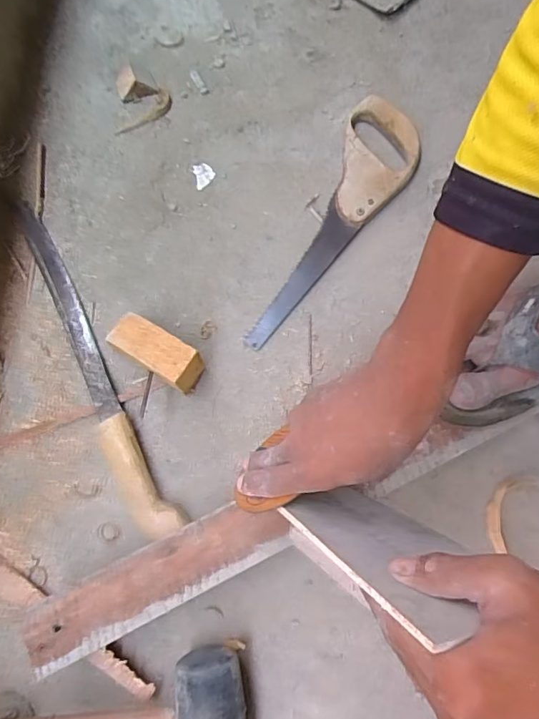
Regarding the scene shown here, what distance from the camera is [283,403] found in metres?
0.506

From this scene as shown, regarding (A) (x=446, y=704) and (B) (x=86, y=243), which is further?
(B) (x=86, y=243)

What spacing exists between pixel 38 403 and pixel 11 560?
0.521 feet

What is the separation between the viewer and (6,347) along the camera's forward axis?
21.52 inches

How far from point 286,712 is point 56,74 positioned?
2.517 feet

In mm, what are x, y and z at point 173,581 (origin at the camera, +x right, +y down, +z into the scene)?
(-84, 195, 420)

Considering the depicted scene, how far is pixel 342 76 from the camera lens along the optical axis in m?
0.580

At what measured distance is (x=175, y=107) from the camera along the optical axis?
0.583 metres

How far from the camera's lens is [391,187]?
1.761 ft

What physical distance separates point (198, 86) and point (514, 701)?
645mm

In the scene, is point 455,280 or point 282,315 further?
point 282,315

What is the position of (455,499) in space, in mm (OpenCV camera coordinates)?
(188, 141, 481)

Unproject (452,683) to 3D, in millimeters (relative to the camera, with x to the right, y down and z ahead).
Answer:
(79, 140, 206)

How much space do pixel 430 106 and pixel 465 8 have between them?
156 mm

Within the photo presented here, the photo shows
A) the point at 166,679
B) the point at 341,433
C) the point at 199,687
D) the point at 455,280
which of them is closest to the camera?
the point at 455,280

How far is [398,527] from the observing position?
33.9cm

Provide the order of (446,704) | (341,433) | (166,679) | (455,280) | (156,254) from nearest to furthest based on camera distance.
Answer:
1. (446,704)
2. (455,280)
3. (341,433)
4. (166,679)
5. (156,254)

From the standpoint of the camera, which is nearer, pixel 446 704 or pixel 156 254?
pixel 446 704

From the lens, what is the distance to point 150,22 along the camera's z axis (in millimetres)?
623

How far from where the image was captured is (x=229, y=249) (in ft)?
1.797

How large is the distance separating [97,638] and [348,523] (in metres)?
0.249

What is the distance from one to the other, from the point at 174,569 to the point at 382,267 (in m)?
0.377

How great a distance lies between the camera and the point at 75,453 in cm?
50.5
